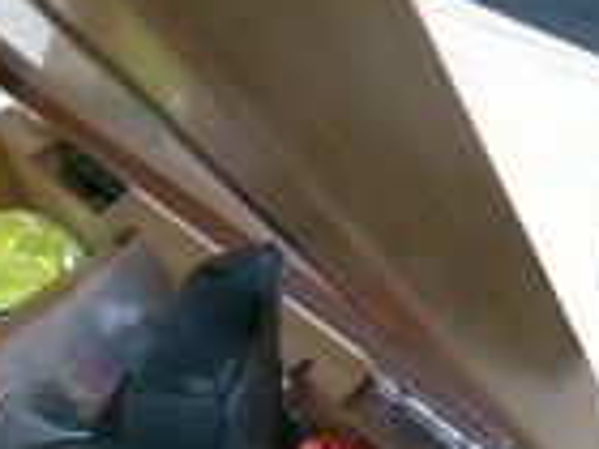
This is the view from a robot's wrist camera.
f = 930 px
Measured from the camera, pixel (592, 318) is three hundred sixteen millimetres away.
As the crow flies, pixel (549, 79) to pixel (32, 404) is two hundred eighty-one millimetres.
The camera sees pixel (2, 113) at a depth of three hundred six millimetres.
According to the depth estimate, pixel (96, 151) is two hundred eighty-two millimetres from the camera.
